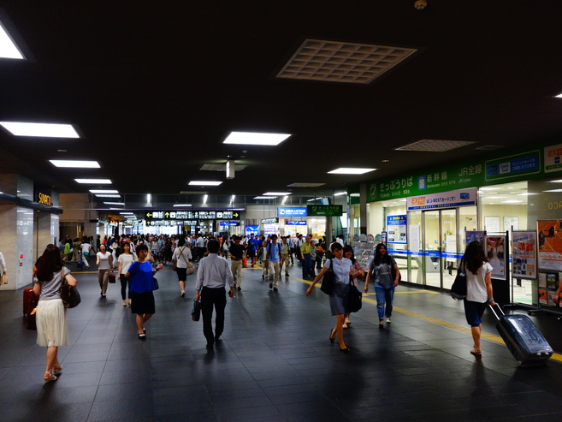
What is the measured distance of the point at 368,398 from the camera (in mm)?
4767

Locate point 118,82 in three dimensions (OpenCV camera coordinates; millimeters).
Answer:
(-2145, -1693, 5927)

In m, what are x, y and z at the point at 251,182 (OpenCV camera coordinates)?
(-1.17, -1.10, 17.69)

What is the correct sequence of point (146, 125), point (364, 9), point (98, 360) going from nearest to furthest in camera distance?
point (364, 9) → point (98, 360) → point (146, 125)

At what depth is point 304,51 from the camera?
507cm

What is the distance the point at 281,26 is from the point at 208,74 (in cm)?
155

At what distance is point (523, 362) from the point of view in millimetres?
5910

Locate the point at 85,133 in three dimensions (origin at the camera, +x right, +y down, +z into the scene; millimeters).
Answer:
(-3793, -1507, 8679)

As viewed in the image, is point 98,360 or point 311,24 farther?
point 98,360

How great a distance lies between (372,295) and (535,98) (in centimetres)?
705

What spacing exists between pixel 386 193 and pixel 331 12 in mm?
13142

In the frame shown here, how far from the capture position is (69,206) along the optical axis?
29.5m

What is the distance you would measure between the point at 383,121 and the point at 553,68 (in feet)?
9.70

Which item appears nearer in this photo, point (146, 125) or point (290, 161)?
point (146, 125)

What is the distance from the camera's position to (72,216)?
97.6ft

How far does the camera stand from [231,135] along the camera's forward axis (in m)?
9.21

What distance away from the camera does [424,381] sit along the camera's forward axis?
17.6 ft

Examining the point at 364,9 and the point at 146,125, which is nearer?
the point at 364,9

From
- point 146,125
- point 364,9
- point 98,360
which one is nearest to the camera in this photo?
point 364,9

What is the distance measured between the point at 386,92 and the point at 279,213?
17.1 m

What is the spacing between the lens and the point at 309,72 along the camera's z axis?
18.8 ft

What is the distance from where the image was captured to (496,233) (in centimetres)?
1082

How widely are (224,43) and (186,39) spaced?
1.28ft
